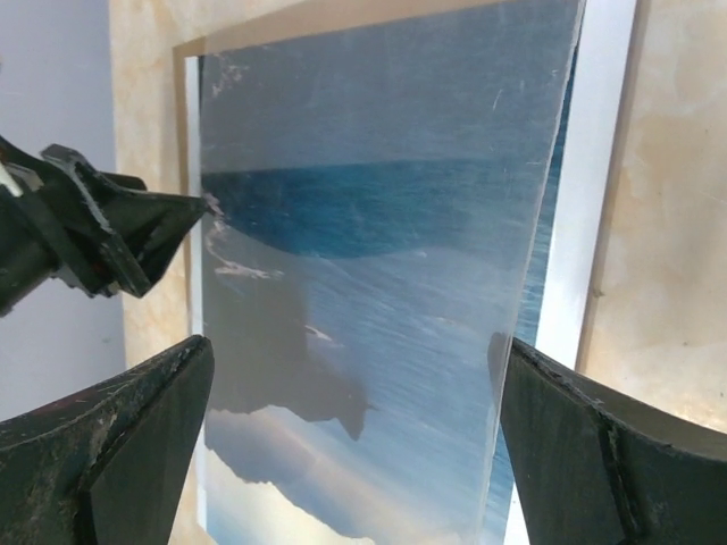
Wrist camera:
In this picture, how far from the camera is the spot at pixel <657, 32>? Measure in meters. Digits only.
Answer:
0.16
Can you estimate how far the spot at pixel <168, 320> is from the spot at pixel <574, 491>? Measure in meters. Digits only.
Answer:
0.41
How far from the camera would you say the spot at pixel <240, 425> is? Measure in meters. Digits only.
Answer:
0.37
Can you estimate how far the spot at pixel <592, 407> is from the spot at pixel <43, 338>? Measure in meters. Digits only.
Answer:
0.57
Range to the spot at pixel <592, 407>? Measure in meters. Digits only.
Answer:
0.09
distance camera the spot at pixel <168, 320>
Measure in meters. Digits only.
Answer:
0.44
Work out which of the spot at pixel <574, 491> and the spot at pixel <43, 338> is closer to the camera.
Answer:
spot at pixel <574, 491>
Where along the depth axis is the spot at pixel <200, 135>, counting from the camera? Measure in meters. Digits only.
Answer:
0.36
